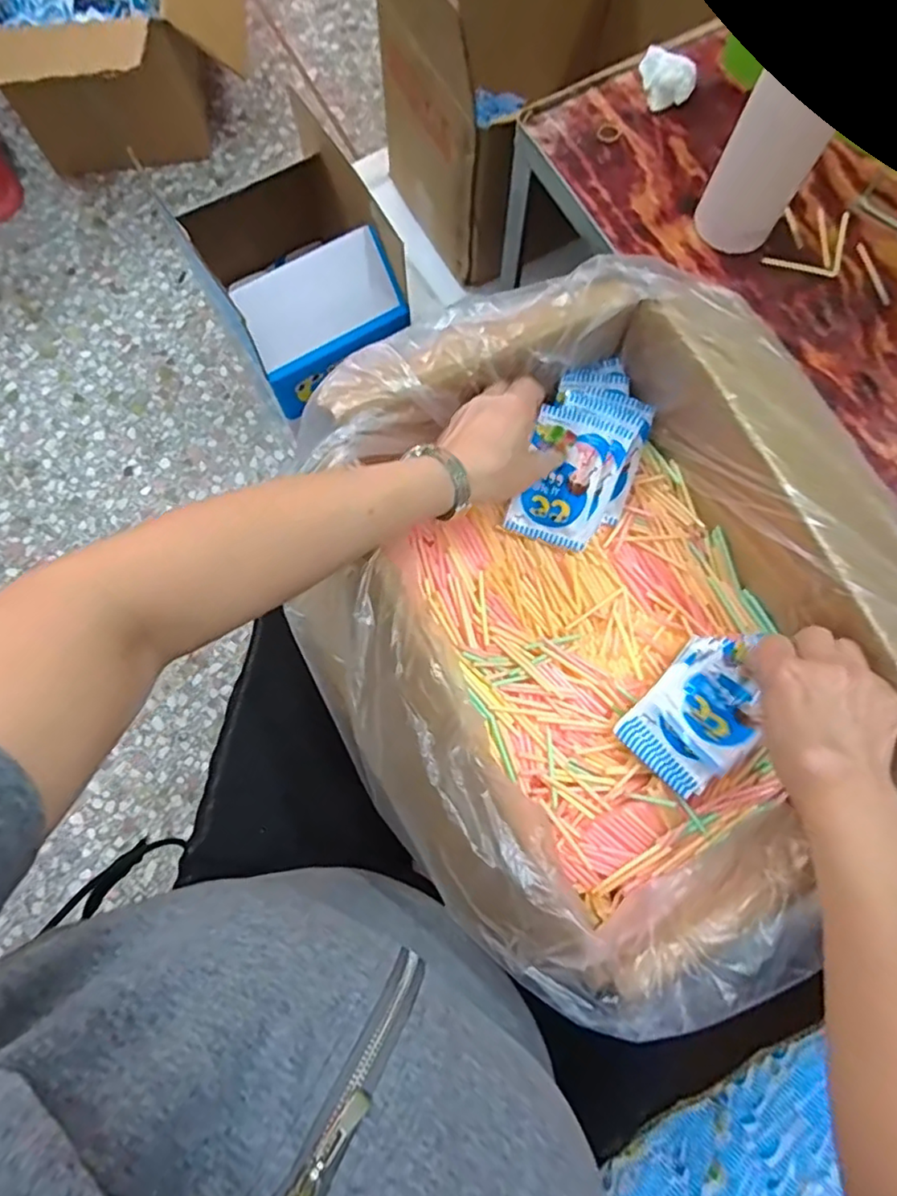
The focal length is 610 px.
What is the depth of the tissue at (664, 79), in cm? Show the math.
Edge pixels: (657, 45), (657, 113)
Actual span ≈ 6.4 cm
Span in the image = 113 - 45 = 68 px
Depth = focal length * actual span / span in the image = 610 * 6.4 / 68 = 57.4 cm
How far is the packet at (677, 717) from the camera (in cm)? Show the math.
Edge pixels: (755, 637), (642, 762)
Actual span ≈ 12.7 cm
Span in the image = sqrt((755 - 642)^2 + (762 - 637)^2) = 169 px
Depth = focal length * actual span / span in the image = 610 * 12.7 / 169 = 45.8 cm
